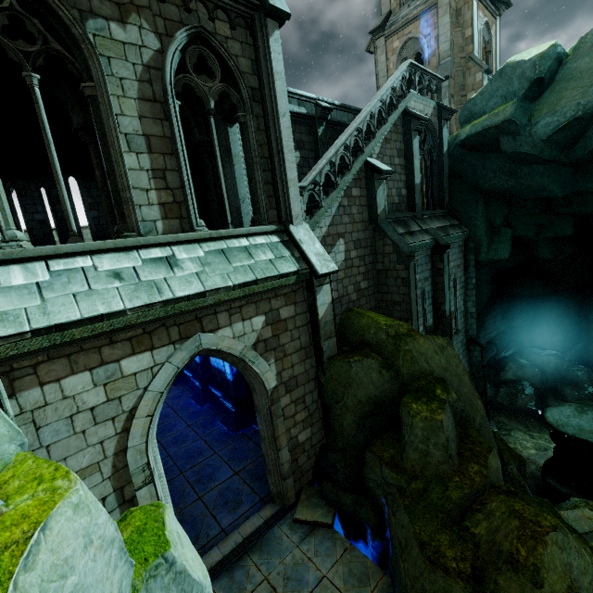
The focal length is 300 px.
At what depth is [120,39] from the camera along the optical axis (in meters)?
5.62

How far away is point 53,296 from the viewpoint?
4.68 metres

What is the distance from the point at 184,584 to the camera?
11.4ft

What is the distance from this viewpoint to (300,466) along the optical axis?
842 cm

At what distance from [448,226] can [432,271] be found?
294cm

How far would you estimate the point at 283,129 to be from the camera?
7.79 metres

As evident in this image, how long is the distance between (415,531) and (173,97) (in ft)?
31.7

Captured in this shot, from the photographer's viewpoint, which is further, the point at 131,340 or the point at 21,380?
the point at 131,340

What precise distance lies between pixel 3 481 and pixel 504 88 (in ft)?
54.7

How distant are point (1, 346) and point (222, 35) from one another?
7.73 meters

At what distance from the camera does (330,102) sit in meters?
13.2

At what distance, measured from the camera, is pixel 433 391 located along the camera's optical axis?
704 cm

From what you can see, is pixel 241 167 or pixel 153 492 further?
pixel 241 167

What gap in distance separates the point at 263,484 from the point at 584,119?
15200 millimetres

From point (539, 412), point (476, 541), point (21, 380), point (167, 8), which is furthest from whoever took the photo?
point (539, 412)

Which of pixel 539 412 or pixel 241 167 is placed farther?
pixel 539 412

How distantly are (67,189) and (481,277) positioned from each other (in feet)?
71.9

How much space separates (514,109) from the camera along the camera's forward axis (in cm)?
1078

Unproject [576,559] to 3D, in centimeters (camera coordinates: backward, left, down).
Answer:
(-461, -436, 408)

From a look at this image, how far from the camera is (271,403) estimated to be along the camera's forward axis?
750cm

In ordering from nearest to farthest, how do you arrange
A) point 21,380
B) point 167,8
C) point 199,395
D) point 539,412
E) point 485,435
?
point 21,380, point 167,8, point 485,435, point 199,395, point 539,412

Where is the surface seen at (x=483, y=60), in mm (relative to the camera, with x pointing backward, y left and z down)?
(-18625, -11728, -14813)

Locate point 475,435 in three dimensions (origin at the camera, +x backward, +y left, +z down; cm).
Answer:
(-712, -430, 333)
